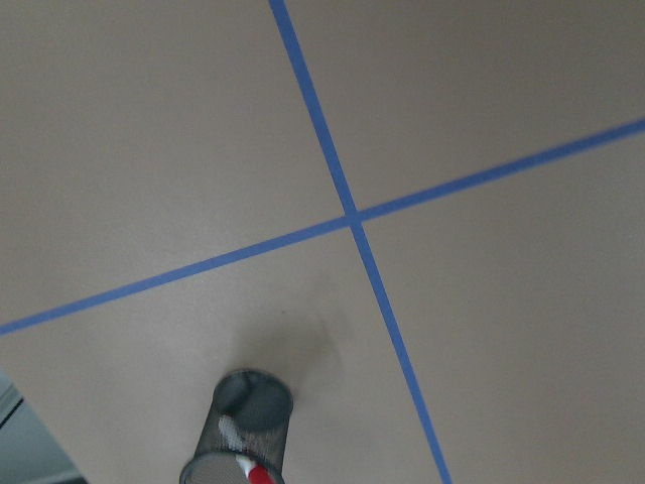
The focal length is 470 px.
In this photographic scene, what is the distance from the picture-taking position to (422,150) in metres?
0.37

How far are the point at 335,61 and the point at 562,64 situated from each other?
0.16 metres

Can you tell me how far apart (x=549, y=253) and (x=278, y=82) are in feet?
0.88

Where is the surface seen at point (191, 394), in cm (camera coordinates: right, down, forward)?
(-13.2, 15.3, 47.5)

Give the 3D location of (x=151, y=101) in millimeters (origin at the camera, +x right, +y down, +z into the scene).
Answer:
(-131, -109, 358)

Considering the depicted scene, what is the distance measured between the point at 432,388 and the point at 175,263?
0.931ft

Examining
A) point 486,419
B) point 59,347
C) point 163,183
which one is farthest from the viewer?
point 486,419

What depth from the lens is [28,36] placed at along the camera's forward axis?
33.9 centimetres

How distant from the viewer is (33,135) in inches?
14.79

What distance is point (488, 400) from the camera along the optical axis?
1.581ft

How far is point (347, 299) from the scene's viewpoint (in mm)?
419

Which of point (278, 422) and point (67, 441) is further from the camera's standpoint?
point (67, 441)

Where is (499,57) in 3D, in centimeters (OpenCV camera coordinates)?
(12.5, -13.2, 33.1)

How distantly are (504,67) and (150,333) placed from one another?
379mm

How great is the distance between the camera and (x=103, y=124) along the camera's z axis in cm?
36.9

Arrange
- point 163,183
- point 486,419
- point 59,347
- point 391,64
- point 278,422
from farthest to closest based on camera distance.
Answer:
point 486,419 > point 59,347 > point 278,422 > point 163,183 > point 391,64

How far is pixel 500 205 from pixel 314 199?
6.01 inches

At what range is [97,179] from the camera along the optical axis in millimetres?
393

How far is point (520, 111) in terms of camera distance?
1.145ft

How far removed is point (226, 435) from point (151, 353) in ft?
0.39

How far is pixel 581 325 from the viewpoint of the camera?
0.44 m

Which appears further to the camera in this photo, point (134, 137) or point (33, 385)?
point (33, 385)

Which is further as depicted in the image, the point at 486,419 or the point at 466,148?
the point at 486,419
